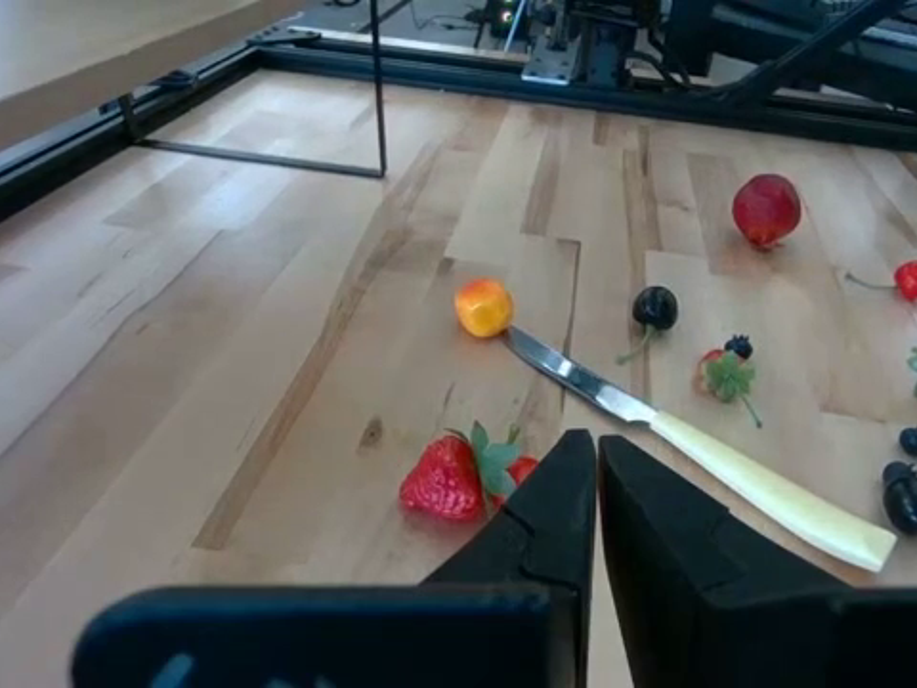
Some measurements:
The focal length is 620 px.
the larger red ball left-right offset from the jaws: Right: 15 centimetres
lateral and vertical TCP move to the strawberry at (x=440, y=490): Left: 5 centimetres and down: 7 centimetres
